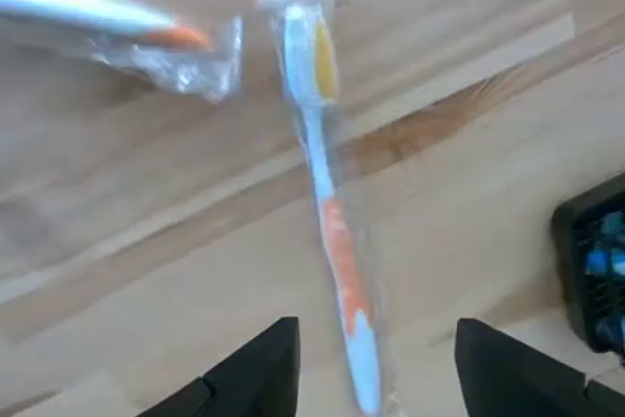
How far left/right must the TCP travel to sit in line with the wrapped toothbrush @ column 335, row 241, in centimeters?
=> With respect to the gripper tips, the lateral displacement of the wrapped toothbrush @ column 335, row 241 is 1.0 cm left.
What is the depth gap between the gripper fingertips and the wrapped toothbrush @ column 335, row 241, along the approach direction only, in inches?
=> To be level with the wrapped toothbrush @ column 335, row 241, the gripper must still advance 3.2 in.
